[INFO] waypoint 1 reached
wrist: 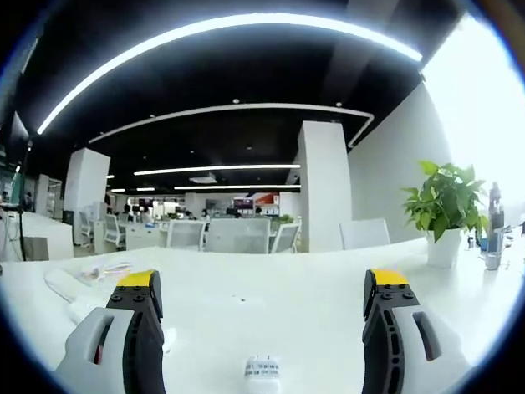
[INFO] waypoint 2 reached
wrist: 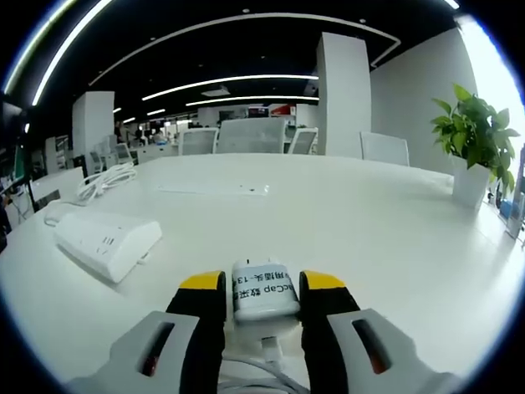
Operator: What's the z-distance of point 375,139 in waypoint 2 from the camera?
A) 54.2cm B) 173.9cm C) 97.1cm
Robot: C
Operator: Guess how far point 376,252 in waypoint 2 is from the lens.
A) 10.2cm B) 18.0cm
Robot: B
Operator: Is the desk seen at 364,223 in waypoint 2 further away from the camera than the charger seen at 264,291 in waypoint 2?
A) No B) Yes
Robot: B
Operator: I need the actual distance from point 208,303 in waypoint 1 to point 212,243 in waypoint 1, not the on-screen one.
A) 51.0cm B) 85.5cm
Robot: B
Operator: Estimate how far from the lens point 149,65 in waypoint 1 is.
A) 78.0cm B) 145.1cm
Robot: B
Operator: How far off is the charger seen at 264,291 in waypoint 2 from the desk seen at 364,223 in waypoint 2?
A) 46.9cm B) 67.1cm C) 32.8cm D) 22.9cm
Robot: D
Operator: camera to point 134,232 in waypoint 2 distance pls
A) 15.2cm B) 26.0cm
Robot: A
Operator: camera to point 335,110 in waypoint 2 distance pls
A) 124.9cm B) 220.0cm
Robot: B
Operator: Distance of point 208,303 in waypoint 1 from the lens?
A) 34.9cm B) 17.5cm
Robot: A
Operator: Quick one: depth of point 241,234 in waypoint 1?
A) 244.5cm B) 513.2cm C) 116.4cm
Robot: C
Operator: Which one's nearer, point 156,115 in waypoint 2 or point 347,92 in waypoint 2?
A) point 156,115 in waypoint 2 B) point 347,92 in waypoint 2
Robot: B
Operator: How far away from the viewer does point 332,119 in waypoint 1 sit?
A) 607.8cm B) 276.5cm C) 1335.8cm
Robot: B
